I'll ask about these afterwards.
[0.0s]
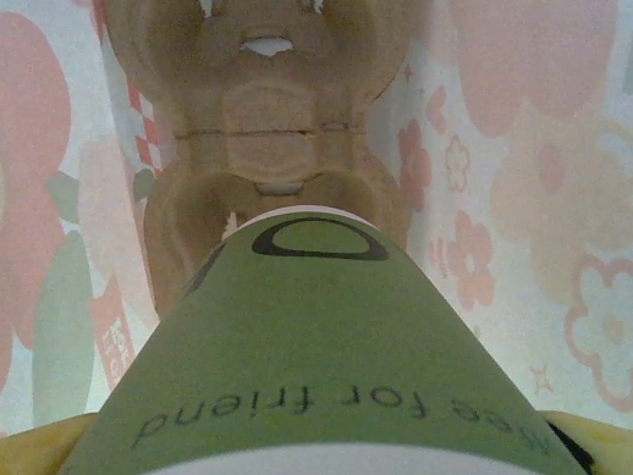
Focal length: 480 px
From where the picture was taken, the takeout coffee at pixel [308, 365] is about 6.5 cm away.
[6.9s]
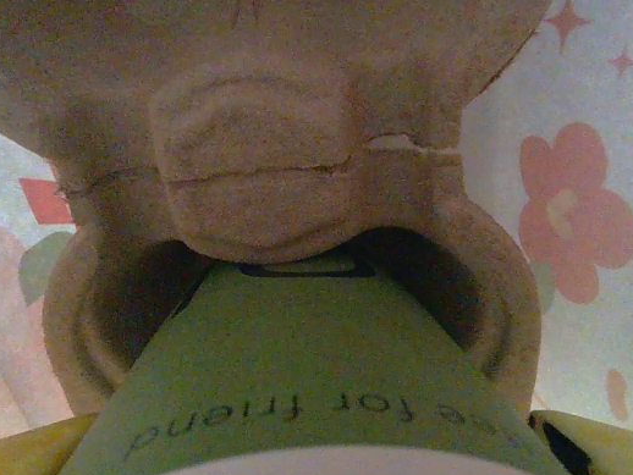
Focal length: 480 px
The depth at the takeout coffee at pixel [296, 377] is 5.9 cm.
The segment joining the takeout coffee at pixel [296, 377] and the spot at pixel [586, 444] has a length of 4.9 cm.
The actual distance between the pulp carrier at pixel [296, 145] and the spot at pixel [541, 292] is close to 9.6 cm.
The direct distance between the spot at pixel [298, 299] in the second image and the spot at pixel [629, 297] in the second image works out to 11.1 cm.
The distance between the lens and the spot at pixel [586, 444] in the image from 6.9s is 7.3 cm.
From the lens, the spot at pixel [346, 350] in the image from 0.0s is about 6.8 cm away.
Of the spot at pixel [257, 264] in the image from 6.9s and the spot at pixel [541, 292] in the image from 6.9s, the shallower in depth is the spot at pixel [257, 264] in the image from 6.9s.
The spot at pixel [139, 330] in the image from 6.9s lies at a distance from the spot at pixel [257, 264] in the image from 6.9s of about 3.9 cm.
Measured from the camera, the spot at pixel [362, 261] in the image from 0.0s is 9.9 cm away.
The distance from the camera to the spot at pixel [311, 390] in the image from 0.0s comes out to 5.9 cm.
